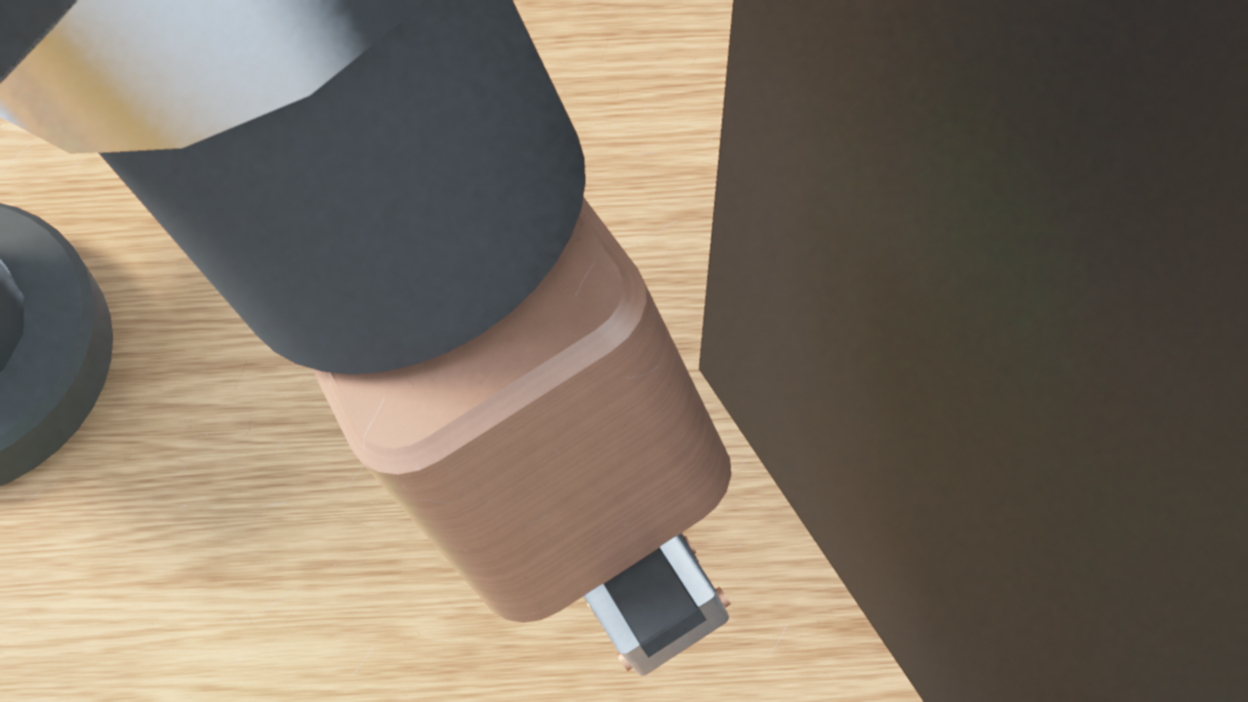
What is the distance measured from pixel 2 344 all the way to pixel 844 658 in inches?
14.85

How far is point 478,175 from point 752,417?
281 mm

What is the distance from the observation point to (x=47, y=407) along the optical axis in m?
0.636

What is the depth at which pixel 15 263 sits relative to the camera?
66.4 centimetres

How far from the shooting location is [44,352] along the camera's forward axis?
645 mm

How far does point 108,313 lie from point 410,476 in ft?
1.605

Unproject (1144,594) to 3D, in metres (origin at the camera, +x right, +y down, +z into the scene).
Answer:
(0.105, 0.049, 0.303)

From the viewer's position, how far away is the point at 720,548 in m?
0.641

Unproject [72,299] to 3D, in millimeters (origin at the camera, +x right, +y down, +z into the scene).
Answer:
(-241, -22, 656)

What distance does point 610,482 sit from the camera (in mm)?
263

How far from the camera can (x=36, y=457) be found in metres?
0.650

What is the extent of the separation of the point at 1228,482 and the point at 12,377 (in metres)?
0.529

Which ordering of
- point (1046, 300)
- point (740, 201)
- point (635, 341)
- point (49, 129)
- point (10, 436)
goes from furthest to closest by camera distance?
point (10, 436) > point (740, 201) > point (1046, 300) > point (635, 341) > point (49, 129)

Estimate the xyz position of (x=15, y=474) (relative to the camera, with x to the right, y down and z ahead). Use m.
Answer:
(-0.263, 0.053, 0.649)

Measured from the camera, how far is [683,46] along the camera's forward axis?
75.9 centimetres

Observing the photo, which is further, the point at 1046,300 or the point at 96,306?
the point at 96,306

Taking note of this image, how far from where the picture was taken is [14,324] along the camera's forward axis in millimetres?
639

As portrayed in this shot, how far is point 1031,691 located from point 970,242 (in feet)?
0.470

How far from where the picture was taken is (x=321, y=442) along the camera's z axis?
2.177 ft

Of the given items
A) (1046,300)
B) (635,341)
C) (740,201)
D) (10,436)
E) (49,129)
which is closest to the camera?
(49,129)

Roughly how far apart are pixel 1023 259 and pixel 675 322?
1.344ft

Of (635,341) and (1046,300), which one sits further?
(1046,300)

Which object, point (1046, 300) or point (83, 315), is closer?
point (1046, 300)
